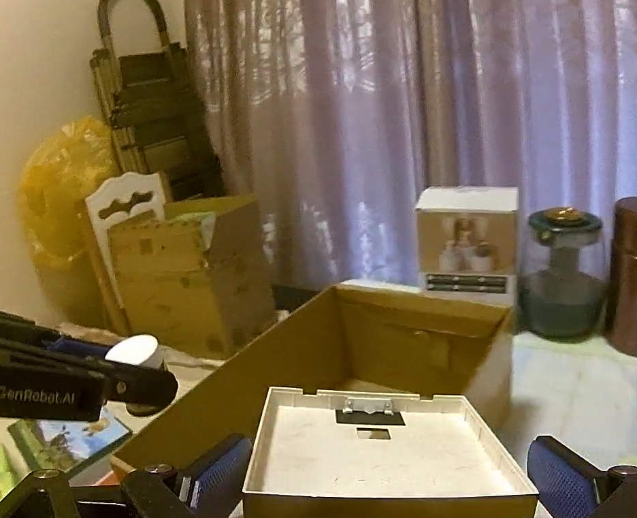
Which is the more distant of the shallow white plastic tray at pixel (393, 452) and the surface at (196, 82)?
the surface at (196, 82)
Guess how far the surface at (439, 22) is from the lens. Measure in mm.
approximately 1388 millimetres
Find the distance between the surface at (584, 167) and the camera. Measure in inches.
approximately 53.0 inches
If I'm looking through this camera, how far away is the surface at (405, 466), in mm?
approximately 138 millimetres
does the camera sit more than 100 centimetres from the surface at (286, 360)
nope
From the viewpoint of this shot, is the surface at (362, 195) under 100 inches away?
yep
